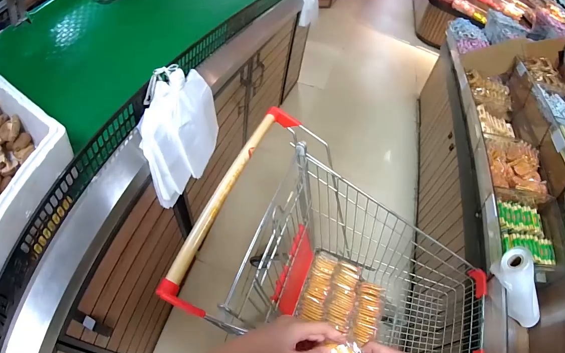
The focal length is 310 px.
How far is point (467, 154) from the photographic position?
4.094ft

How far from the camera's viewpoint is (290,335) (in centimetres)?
28.8

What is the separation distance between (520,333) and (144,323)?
133.3cm

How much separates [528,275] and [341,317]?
57.7 centimetres

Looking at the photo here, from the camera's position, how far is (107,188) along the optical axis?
64.6 centimetres

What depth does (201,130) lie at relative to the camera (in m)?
0.93

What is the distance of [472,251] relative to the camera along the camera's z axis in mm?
917

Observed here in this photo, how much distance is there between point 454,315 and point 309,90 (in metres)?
1.98

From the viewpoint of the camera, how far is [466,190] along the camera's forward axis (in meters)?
1.12

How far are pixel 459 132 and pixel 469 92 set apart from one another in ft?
0.72

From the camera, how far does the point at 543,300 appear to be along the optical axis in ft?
2.78

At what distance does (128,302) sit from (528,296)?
1192mm

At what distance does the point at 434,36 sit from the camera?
11.157ft

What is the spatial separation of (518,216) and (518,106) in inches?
30.28

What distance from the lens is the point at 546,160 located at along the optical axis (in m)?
0.97

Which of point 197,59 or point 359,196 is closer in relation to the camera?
point 359,196

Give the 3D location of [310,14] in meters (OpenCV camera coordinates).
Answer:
(0.147, -1.030, 1.771)

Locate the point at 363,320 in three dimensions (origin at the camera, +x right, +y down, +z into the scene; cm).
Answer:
(24.2, 45.6, 87.6)

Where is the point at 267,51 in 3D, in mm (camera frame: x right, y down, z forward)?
(-85, -594, 1394)
